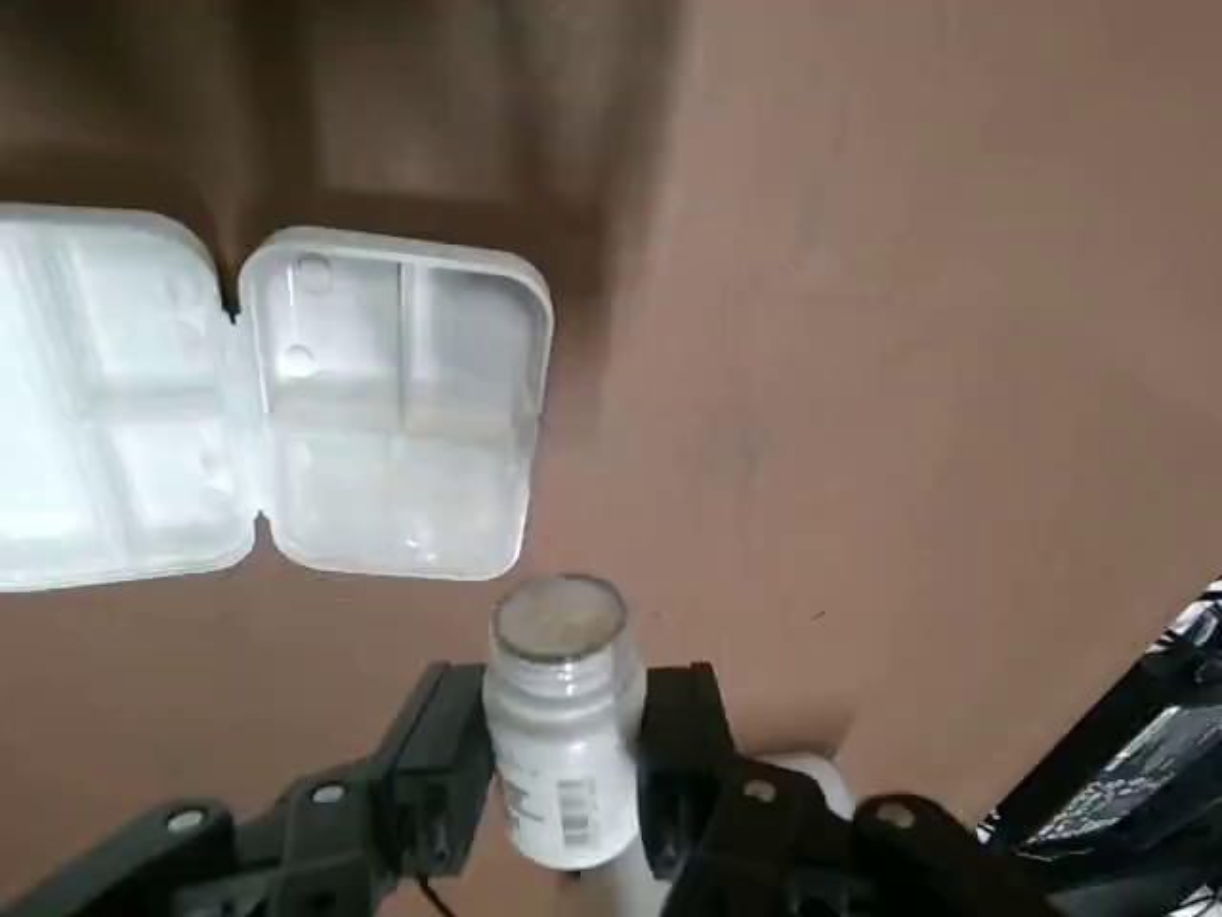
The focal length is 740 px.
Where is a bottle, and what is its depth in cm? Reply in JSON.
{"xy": [556, 673], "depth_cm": 11.3}
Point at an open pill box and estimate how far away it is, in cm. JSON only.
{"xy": [394, 428], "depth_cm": 20.5}
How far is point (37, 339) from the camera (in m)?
0.171
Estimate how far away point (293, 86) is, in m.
0.162
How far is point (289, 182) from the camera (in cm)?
17.4
